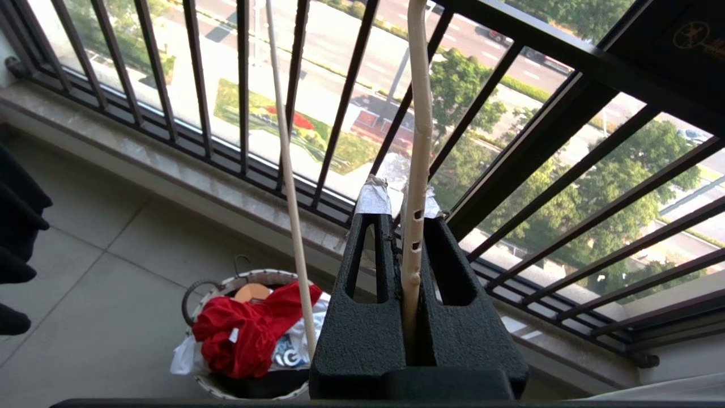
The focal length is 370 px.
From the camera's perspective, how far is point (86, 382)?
1.111 m

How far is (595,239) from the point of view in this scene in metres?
0.926

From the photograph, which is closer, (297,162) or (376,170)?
(376,170)

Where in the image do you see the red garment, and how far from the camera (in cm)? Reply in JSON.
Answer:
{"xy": [238, 334], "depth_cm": 86.6}

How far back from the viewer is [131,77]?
1085mm

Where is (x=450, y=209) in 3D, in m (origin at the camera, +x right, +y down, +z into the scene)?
(0.242, 0.004, 1.072)

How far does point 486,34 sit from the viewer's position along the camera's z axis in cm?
61.3

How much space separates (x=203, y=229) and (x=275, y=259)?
0.294 m

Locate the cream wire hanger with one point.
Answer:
(419,141)

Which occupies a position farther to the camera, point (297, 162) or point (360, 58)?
point (297, 162)

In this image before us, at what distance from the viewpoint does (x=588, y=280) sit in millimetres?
1084

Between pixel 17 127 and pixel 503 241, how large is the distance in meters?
1.781

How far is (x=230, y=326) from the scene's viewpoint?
0.865m

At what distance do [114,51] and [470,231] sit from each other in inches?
43.45

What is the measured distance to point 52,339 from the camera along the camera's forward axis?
1.142m

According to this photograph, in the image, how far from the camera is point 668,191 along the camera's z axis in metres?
0.738

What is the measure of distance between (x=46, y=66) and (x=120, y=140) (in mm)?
347

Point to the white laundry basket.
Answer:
(196,288)

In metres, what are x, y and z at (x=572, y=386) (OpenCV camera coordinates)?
(0.755, 0.656, 1.348)

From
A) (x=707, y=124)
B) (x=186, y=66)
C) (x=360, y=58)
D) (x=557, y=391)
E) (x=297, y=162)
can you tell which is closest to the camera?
(x=707, y=124)
